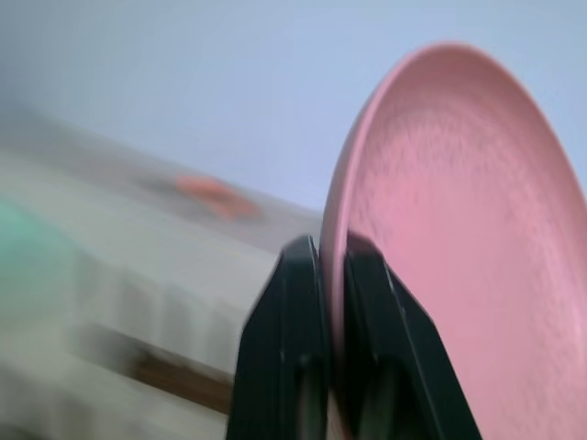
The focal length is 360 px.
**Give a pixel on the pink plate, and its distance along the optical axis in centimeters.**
(459, 238), 14.6 cm

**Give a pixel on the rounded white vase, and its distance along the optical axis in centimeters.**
I'd need a view that shows the rounded white vase, and this one doesn't.

